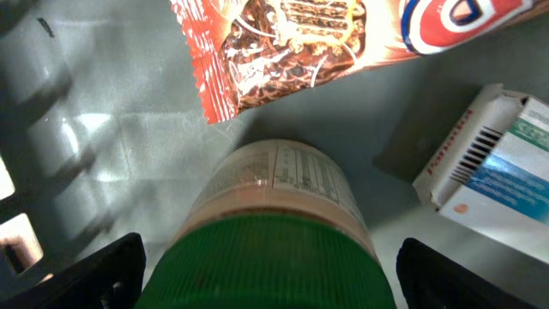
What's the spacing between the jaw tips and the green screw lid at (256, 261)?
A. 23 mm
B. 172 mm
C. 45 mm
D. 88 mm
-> C.
